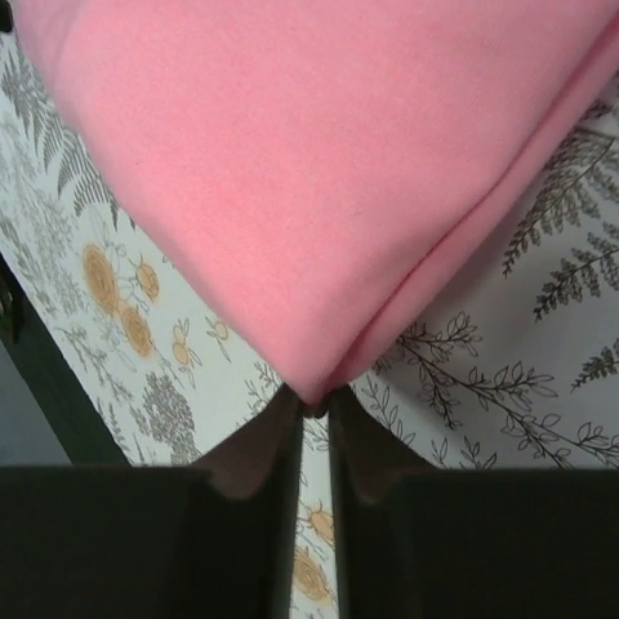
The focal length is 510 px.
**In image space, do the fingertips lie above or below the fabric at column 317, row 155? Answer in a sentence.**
The fingertips appear below the fabric at column 317, row 155 in the photo.

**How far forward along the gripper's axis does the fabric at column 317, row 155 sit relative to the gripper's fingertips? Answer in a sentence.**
To be level with the fabric at column 317, row 155, the gripper must still advance 0.022 meters.

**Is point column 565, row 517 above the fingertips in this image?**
No.

